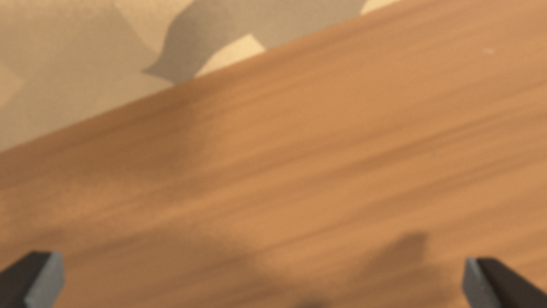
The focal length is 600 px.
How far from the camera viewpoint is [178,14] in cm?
11.1

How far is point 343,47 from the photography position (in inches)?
4.48

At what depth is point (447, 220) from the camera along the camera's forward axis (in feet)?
0.424

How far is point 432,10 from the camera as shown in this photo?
111 mm

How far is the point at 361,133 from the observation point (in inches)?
4.76

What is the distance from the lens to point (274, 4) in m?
0.111

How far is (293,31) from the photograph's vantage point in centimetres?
11.3

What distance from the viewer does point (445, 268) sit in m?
0.134

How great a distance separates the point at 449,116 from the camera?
0.393ft
